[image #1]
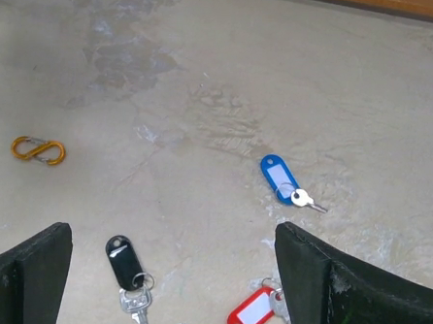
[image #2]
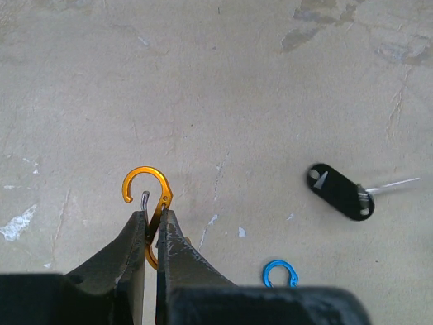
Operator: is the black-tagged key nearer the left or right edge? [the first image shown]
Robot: left
